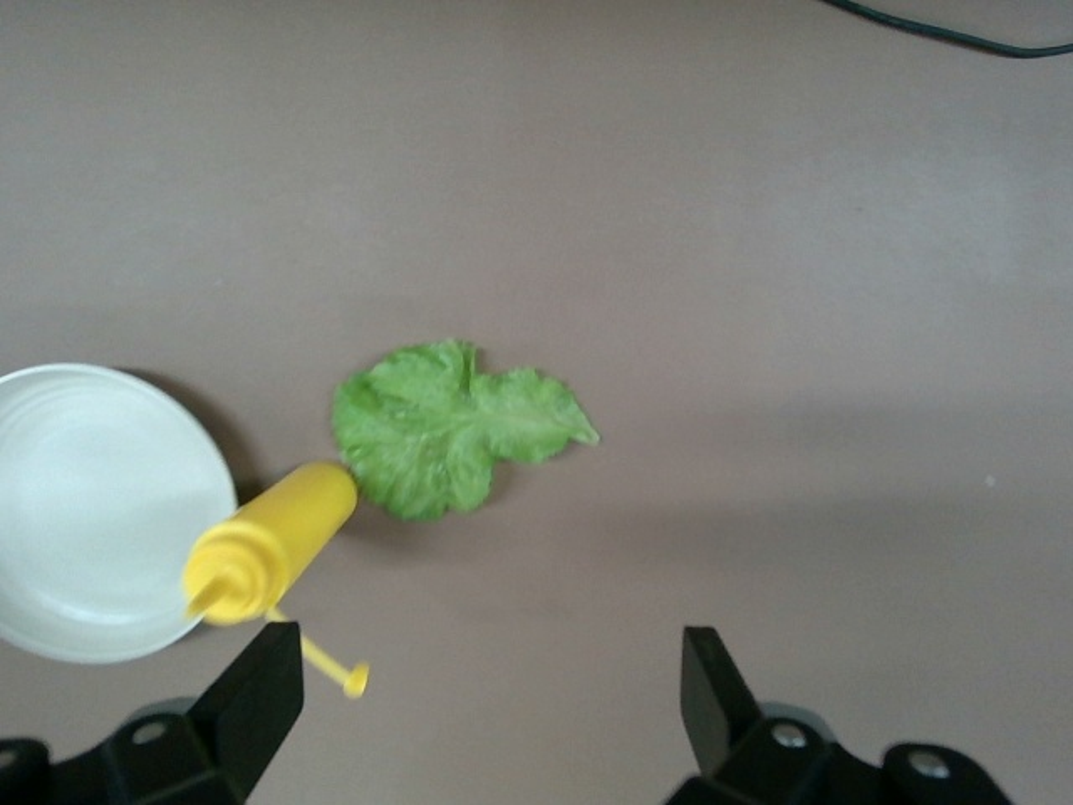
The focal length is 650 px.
Horizontal direction for moving the leaf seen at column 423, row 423 to the yellow squeeze bottle? (left/right)
Answer:
left
To get to the yellow squeeze bottle, does the leaf need to travel up or down in the frame?
Answer:
down
Based on the photo, is the leaf narrow enough to grip with fingers that open to 5 centimetres?
Answer:
nope
